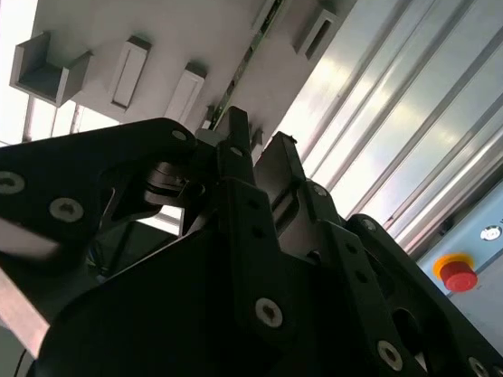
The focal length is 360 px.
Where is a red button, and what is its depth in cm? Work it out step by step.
Position in the image: (458, 277)
Endpoints: (447, 287), (469, 266)
Span in pixels = sqrt((469 - 447)^2 + (287 - 266)^2) = 30 px
True span ≈ 2.8 cm
Distance = focal length * true span / span in pixels = 360 * 2.8 / 30 = 33.6 cm
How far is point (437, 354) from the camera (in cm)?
8.6
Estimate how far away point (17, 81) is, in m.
0.254
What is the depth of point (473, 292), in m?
0.366
